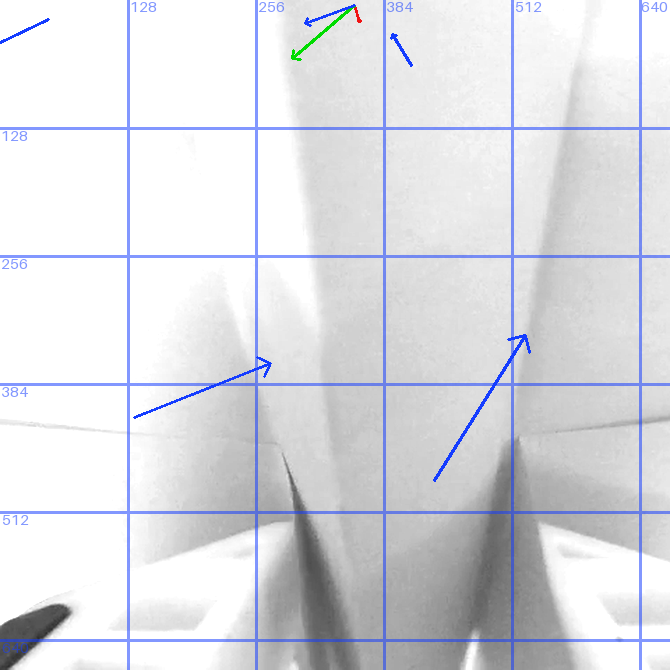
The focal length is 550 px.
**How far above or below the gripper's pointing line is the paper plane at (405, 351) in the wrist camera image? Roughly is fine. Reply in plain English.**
Nudge it 4cm up.

